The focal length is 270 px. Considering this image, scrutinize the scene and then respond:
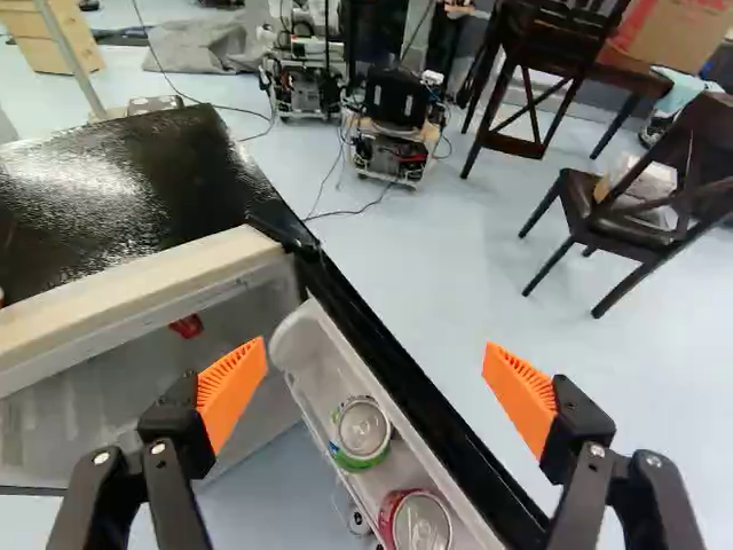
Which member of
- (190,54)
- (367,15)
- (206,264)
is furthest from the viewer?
(190,54)

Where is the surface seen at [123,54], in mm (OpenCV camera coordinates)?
(-2541, -2339, 2635)

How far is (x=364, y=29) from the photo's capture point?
2.12 m

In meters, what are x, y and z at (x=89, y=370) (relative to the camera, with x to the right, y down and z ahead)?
(-0.582, 0.171, 0.545)

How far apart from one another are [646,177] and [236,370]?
1.36m

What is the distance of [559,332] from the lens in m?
1.24

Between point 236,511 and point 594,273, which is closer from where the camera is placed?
point 236,511

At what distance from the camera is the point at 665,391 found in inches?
43.57

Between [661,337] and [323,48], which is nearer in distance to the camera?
[661,337]

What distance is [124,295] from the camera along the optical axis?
25.1cm

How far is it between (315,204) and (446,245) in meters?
0.78

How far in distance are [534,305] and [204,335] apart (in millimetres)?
1348

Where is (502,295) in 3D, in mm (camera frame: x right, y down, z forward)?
(617, 41, 1334)

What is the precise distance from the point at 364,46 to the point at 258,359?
9.335 ft

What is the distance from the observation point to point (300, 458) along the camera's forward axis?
85.7 cm

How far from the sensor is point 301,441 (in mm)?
885

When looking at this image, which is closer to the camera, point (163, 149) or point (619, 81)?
point (163, 149)

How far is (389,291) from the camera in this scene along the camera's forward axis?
1274 millimetres

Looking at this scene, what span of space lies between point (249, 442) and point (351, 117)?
1515 mm

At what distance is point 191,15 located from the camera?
10.982 ft

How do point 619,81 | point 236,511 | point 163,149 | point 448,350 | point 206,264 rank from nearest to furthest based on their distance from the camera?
point 206,264 → point 163,149 → point 236,511 → point 448,350 → point 619,81

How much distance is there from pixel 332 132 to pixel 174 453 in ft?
7.73

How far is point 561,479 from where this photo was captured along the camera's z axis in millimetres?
106
